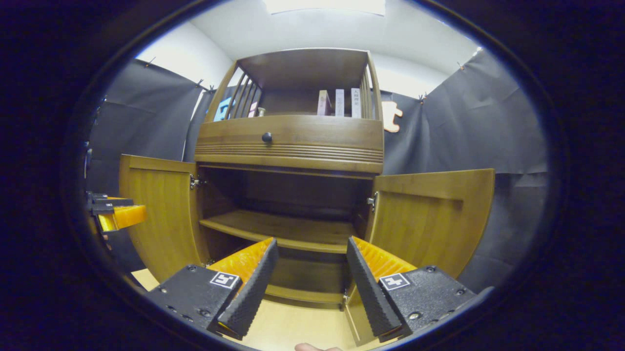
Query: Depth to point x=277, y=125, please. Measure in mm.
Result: Estimated at 371 mm.
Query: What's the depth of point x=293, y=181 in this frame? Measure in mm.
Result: About 666 mm.
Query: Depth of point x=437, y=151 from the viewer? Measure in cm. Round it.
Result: Point x=437, y=151 sits about 79 cm away.
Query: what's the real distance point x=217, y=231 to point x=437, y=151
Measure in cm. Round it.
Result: ~132 cm
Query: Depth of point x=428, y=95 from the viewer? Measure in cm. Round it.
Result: Approximately 84 cm.
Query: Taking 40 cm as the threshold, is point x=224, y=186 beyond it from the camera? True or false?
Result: true
